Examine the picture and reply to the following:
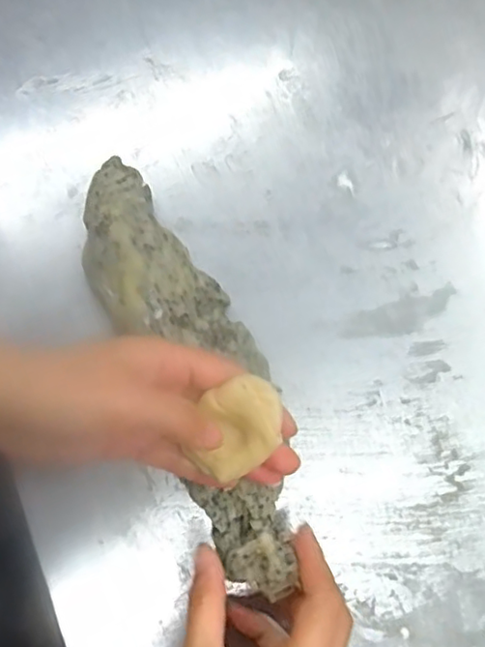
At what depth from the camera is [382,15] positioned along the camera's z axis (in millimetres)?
417

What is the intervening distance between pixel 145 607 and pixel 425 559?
0.16 m

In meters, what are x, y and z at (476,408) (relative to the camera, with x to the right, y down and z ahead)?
(0.134, 0.050, 0.374)

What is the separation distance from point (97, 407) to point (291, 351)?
0.15 m

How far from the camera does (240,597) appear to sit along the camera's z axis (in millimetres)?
340

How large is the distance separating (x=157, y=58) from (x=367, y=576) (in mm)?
340

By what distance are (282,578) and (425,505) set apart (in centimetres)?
10.4

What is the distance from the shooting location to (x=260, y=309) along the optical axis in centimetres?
37.1

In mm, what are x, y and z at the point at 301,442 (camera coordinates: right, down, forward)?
(33, 69, 360)

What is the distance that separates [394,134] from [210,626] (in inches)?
12.04

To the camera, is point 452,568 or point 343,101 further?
point 343,101

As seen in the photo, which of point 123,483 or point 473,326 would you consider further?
point 473,326

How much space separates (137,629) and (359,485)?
148 mm

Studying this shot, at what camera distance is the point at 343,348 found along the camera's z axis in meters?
0.37

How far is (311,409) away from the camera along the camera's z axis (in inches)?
14.31

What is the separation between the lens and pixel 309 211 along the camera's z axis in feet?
1.27

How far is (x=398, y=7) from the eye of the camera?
421 mm

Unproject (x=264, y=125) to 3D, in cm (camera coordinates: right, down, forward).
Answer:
(1.2, -12.5, 39.5)

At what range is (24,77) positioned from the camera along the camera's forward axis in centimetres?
38.4

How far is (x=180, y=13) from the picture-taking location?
0.41m
